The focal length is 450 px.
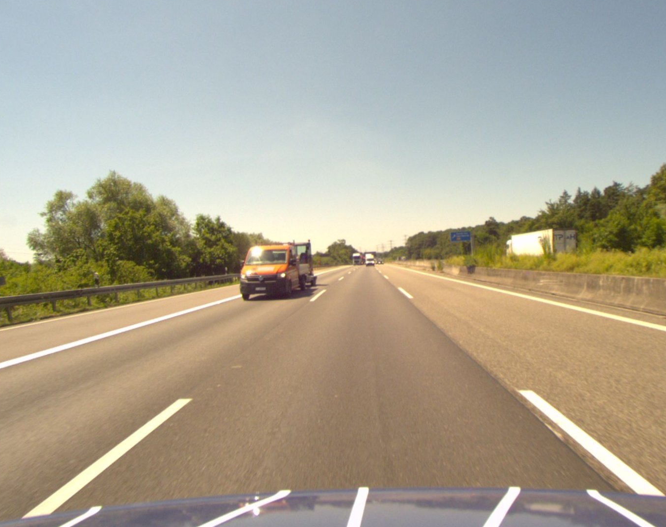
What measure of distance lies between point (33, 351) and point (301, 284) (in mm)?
14384

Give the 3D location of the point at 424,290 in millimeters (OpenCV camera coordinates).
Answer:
(4402, 1269, 20897)

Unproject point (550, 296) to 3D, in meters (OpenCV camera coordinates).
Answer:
(8.15, 1.21, 16.02)

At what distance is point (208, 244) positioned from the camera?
47741mm

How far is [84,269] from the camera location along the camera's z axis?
2339 cm

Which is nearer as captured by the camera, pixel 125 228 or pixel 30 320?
pixel 30 320

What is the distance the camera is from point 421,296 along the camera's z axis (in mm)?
17835

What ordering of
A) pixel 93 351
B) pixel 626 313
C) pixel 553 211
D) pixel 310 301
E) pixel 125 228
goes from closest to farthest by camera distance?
1. pixel 93 351
2. pixel 626 313
3. pixel 310 301
4. pixel 125 228
5. pixel 553 211

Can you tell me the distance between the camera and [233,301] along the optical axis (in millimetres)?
19597

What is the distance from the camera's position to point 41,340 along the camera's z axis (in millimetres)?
11129

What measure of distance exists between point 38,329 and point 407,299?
38.2ft

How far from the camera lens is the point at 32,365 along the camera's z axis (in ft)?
27.8

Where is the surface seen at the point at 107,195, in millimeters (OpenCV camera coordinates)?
(-20528, -6231, 42802)

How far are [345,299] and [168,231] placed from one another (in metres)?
30.6

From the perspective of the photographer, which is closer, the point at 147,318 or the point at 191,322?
the point at 191,322

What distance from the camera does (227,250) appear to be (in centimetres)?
4642

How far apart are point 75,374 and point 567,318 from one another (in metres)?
10.1

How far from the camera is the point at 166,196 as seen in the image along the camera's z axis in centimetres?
4835

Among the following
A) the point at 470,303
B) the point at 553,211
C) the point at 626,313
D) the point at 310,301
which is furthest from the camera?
the point at 553,211

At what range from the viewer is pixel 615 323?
9.41 meters

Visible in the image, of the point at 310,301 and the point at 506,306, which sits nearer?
the point at 506,306

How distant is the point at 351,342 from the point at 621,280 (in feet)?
27.0

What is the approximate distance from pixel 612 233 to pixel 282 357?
5438 cm
